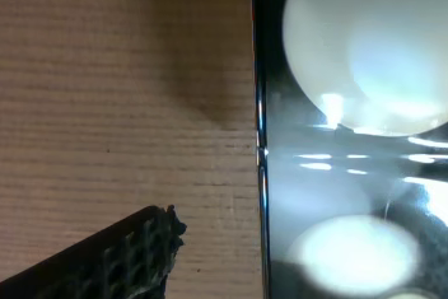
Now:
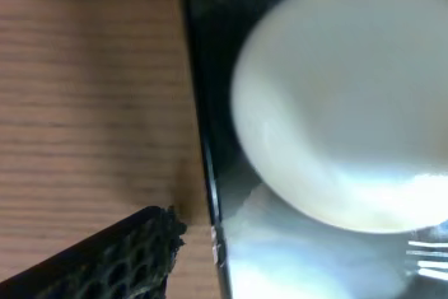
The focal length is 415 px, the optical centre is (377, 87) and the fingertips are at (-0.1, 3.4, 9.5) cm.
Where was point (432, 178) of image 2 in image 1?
[433, 82]
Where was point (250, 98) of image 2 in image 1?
[297, 20]
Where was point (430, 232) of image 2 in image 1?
[431, 135]
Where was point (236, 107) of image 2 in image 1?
[285, 28]
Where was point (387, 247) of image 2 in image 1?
[397, 151]
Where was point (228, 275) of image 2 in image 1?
[267, 177]
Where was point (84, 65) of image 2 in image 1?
[161, 0]
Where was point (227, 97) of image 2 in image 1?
[279, 20]
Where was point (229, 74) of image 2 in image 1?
[284, 1]
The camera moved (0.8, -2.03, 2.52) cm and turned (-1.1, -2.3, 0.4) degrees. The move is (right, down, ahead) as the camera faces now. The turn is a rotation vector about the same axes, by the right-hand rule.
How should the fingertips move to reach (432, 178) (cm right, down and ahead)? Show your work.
In image 1: (433, 82)
Lens distortion: small
Corrected for the turn = (433, 82) rotated by (1.1, 2.3, -0.4) degrees = (450, 74)
Parallax in y = 74 - 178 = -104 px
Pixels from centre = 74 - 87 = -13 px
Depth = (focal length * move down - pixels from centre * move ahead) / parallax = (415 * (-2.03) - (-13) * 2.52) / (-104) = (-842.45 - (-32.76)) / (-104) = -809.69 / (-104) = 7.8 cm
Right of the camera = (x - centre x) * depth / focal length = (432 - 377) * 7.8 / 415 = 1.0 cm
Down from the camera = (y - centre y) * depth / focal length = (178 - 87) * 7.8 / 415 = 1.7 cm
From the fingertips = (right, down, depth) - fingertips = (1.0, 1.7, 7.8) - (-0.1, 3.4, 9.5) = (1.1, -1.7, -1.7) cm
Between the fingers? no
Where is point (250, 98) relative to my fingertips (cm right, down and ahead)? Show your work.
In image 1: (297, 20)
Lens distortion: small
Corrected for the turn = (297, 20) rotated by (1.1, 2.3, -0.4) degrees = (313, 13)
Parallax in y = 13 - 98 = -85 px
Pixels from centre = 13 - 87 = -74 px
Depth = (focal length * move down - pixels from centre * move ahead) / parallax = (415 * (-2.03) - (-74) * 2.52) / (-85) = (-842.45 - (-186.48)) / (-85) = -655.97 / (-85) = 7.7 cm
Right of the camera = (x - centre x) * depth / focal length = (250 - 377) * 7.7 / 415 = -2.4 cm
Down from the camera = (y - centre y) * depth / focal length = (98 - 87) * 7.7 / 415 = 0.2 cm
From the fingertips = (right, down, depth) - fingertips = (-2.4, 0.2, 7.7) - (-0.1, 3.4, 9.5) = (-2.3, -3.2, -1.8) cm
Between the fingers? no
